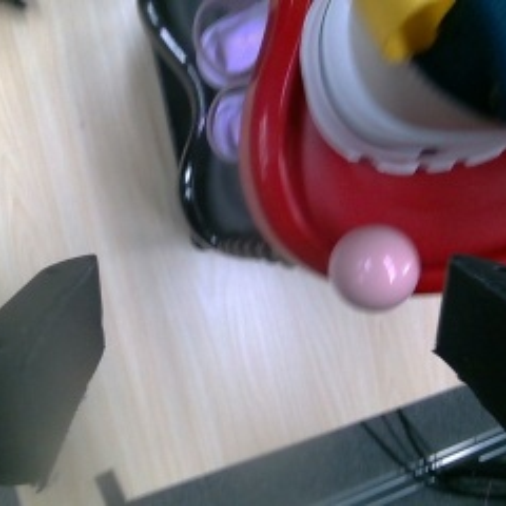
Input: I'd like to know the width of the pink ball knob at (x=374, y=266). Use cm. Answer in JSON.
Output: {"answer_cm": 3.0}
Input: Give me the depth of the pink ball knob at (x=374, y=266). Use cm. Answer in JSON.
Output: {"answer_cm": 15.6}
